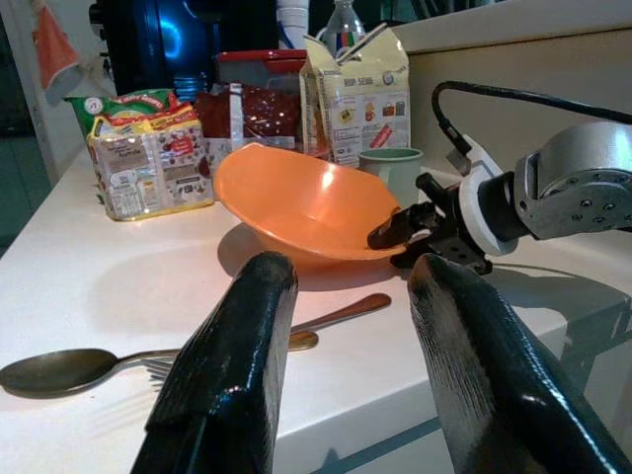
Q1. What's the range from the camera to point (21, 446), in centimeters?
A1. roughly 20.7 cm

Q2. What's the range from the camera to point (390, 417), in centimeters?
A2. roughly 24.9 cm

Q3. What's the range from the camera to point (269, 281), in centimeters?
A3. roughly 8.0 cm

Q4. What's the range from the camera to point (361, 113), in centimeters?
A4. roughly 56.3 cm

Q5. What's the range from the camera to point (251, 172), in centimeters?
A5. roughly 42.2 cm

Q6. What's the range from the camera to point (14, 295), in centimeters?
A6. roughly 35.6 cm

